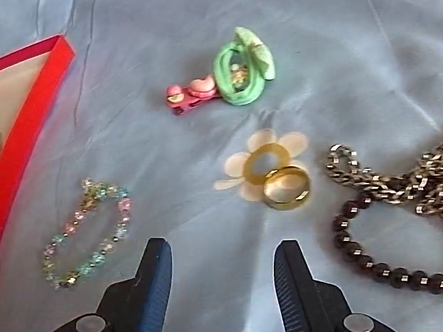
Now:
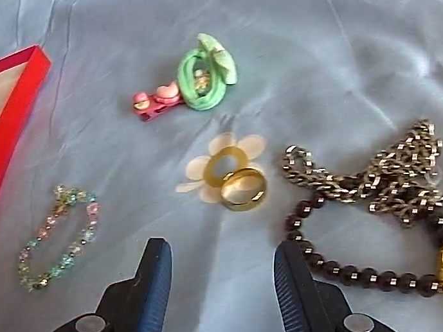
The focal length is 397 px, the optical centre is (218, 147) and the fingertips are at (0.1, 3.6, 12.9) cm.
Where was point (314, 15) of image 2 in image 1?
[352, 13]
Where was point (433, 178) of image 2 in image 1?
out of view
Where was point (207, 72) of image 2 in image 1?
[245, 67]
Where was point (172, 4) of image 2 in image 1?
out of view
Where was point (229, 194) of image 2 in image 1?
[271, 192]
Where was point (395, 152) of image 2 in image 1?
[441, 154]
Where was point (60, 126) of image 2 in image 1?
[86, 118]
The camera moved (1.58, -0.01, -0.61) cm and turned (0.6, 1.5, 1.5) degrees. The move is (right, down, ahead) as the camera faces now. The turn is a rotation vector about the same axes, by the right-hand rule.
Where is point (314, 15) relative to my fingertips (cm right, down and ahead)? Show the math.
Same point in image 1: (352, 13)
Lens distortion: too large to triangulate
Depth by eye ≈ 24.8 cm
Right of the camera ≈ 6.4 cm
Down from the camera ≈ -8.8 cm
From the fingertips = (right, down, depth) - fingertips = (6.4, -8.8, 24.8) - (0.1, 3.6, 12.9) = (6.3, -12.4, 11.9) cm
Between the fingers? no
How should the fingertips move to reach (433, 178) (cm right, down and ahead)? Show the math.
Same point in image 1: out of view, so can't triangulate
Depth by eye ≈ 14.9 cm
Right of the camera ≈ 9.1 cm
Down from the camera ≈ 1.3 cm
From the fingertips = (right, down, depth) - fingertips = (9.1, 1.3, 14.9) - (0.1, 3.6, 12.9) = (9.0, -2.3, 2.0) cm
Between the fingers? no
